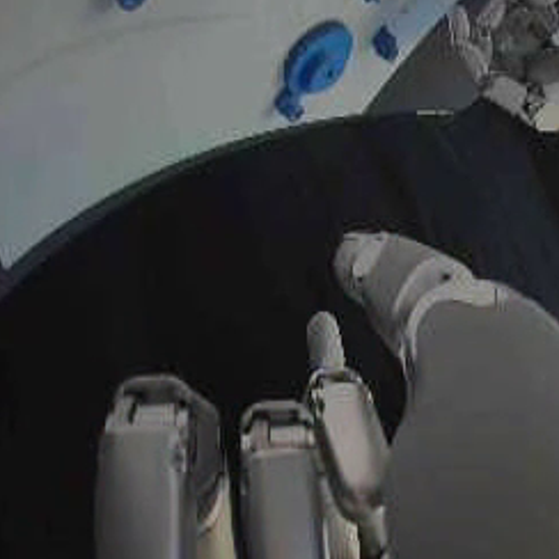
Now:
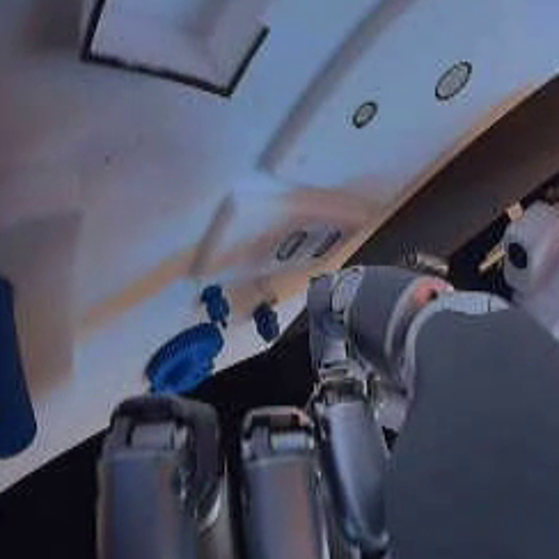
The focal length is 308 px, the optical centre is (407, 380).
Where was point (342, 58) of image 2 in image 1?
out of view
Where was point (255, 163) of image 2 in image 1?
out of view
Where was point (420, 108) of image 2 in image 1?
out of view
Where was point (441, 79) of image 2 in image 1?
out of view
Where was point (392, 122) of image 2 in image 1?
out of view
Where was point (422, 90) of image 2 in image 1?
out of view
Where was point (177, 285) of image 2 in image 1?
out of view
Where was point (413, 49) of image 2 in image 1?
out of view
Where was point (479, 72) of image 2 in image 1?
out of view
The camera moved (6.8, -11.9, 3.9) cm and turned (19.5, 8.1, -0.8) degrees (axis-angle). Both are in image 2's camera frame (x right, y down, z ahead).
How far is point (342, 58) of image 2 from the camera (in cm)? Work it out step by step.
Match in image 1: out of view, so can't triangulate
Depth by eye ≈ 8.5 cm
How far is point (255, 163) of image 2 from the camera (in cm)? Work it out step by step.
Match in image 1: out of view, so can't triangulate
Depth by eye ≈ 10.6 cm
